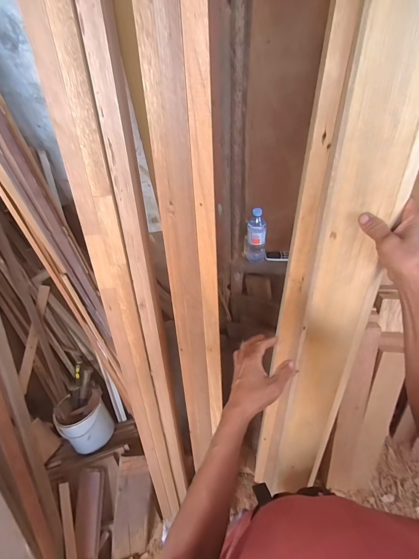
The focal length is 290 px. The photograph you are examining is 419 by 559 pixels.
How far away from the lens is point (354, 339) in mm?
552

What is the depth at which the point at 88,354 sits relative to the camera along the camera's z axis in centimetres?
124.9

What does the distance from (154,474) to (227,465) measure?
74.6 cm

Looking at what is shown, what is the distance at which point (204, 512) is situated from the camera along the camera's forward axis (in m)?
0.388

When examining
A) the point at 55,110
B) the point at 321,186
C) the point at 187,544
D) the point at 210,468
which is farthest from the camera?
the point at 321,186

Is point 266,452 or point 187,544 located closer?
point 187,544

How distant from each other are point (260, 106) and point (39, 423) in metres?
1.412

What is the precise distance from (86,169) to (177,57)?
24.2 cm

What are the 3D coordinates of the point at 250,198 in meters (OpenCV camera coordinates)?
(0.146, -0.287, 1.011)

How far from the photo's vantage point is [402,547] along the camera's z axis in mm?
264

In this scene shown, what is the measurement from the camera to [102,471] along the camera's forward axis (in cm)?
109.6

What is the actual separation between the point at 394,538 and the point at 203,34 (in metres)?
0.634

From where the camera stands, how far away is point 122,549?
1061 millimetres

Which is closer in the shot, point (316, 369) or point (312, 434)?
point (316, 369)

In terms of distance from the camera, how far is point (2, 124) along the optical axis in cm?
61.1

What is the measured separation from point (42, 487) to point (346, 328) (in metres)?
1.061

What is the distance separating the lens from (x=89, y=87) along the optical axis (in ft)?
1.535

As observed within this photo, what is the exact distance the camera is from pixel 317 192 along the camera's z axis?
598mm

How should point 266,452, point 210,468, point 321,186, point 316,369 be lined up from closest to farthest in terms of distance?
point 210,468
point 321,186
point 316,369
point 266,452

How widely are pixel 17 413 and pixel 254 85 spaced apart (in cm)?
114.1

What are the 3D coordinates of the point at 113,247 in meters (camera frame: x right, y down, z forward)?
(-0.199, -0.067, 0.601)

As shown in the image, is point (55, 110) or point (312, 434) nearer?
point (55, 110)

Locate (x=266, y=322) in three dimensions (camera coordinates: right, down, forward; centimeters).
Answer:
(25.4, 19.3, 126.2)
